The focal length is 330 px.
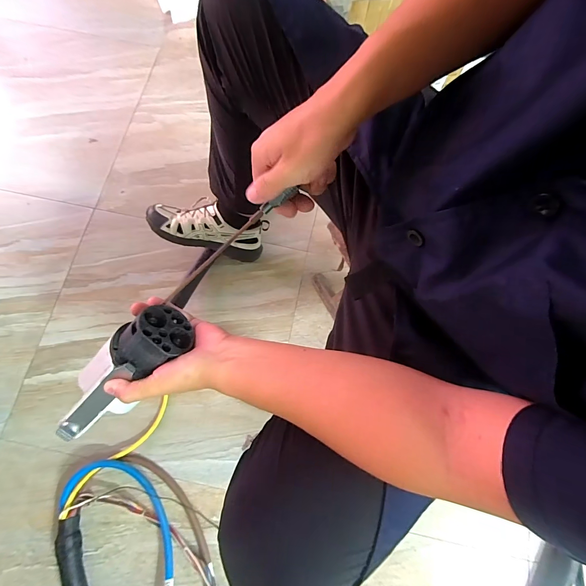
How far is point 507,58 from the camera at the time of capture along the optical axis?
230mm

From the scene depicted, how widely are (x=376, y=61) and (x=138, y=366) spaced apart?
1.153 ft

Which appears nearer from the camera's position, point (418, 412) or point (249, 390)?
point (418, 412)

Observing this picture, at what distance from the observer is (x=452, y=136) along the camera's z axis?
26.1cm

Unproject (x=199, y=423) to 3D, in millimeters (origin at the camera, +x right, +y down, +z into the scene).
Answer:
(-224, 311, 777)

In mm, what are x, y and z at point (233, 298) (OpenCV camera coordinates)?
(-156, 15, 852)

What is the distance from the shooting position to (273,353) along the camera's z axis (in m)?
0.33

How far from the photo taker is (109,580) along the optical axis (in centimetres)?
69.5

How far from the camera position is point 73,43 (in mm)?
1102

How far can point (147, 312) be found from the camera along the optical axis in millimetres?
354

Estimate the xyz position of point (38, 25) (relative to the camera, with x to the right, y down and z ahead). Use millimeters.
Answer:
(-879, -924, 1124)

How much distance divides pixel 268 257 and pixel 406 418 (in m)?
0.68

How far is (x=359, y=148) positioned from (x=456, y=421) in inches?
11.50

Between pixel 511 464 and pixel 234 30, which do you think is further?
pixel 234 30

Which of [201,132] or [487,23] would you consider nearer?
[487,23]

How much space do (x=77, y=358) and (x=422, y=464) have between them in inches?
33.52

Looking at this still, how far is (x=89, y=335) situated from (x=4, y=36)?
1.13 metres

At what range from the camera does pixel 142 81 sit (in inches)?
41.20

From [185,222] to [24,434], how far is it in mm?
624

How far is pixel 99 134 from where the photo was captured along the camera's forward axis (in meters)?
0.99

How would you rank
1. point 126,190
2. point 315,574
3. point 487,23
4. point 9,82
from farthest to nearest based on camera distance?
point 9,82 > point 126,190 > point 315,574 > point 487,23

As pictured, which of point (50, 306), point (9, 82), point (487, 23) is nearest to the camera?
point (487, 23)

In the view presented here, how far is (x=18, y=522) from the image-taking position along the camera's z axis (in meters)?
0.72
